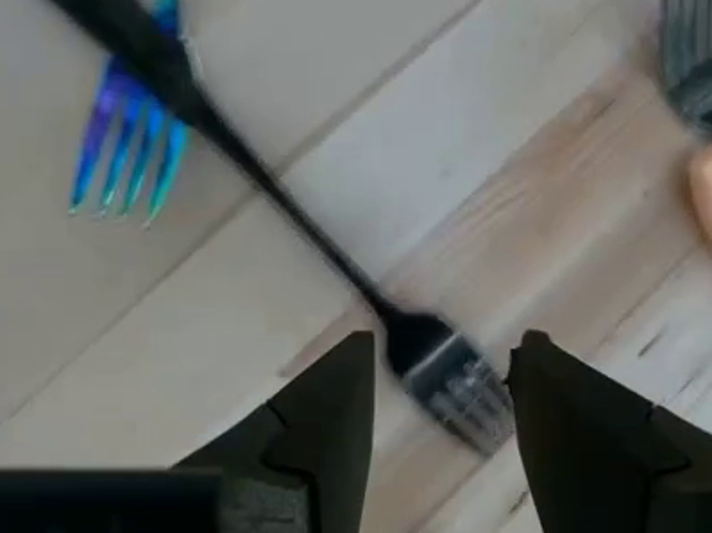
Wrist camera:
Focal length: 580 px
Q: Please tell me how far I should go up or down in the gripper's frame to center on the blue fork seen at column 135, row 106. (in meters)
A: Up by 0.040 meters.
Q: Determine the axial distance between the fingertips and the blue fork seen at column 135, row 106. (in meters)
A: 0.056 meters.
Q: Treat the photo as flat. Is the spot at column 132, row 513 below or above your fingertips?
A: Below.
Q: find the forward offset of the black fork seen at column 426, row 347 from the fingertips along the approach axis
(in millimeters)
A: 66 millimeters.
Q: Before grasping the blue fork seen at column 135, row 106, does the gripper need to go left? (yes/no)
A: Yes.
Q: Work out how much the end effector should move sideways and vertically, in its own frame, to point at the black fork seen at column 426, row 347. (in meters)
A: Right by 0.002 meters / down by 0.035 meters.
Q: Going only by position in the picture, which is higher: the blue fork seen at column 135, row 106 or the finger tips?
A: The blue fork seen at column 135, row 106.
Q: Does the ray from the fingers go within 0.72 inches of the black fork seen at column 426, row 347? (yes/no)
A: No.
